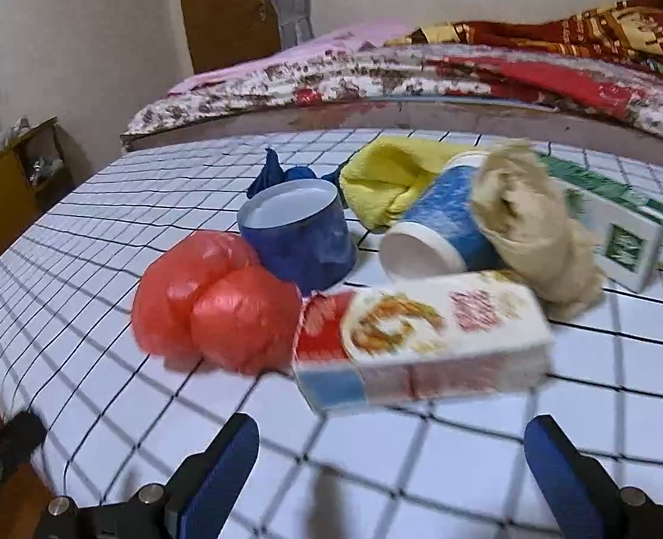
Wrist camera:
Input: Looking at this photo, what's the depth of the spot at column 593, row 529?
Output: Approx. 48 mm
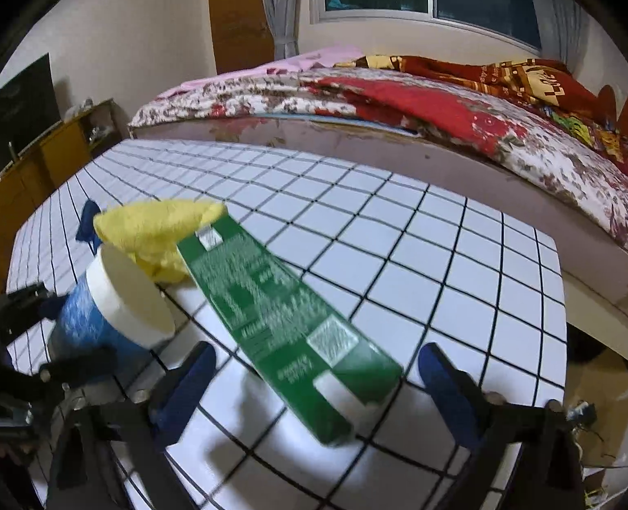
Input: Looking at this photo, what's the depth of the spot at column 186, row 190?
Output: Approx. 294 mm
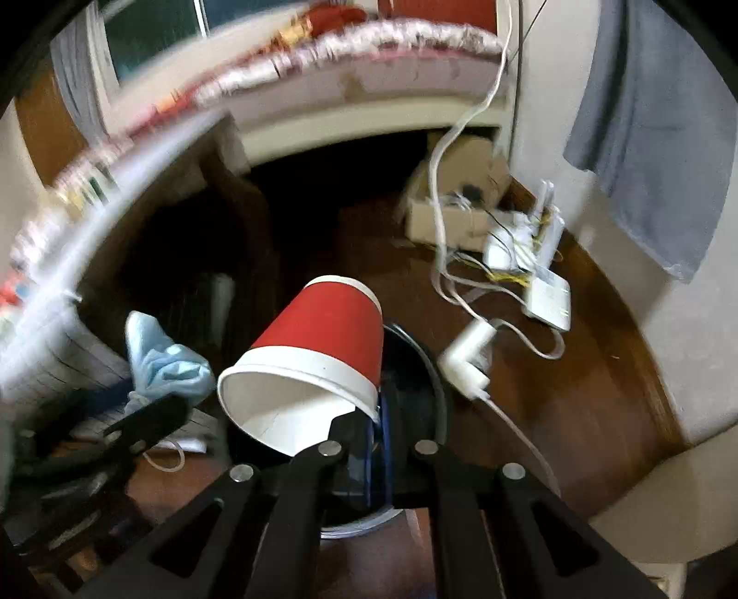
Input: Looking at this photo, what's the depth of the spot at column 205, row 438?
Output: Approx. 386 mm
